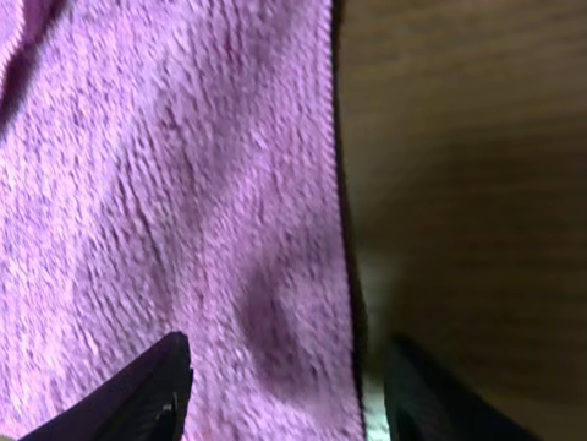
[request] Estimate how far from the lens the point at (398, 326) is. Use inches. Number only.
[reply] 3.8
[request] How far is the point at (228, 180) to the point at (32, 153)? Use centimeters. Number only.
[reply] 9.2
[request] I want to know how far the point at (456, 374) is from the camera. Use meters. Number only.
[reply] 0.091
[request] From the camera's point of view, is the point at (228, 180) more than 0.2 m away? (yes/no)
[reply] No
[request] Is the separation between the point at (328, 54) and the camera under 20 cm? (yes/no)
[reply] Yes
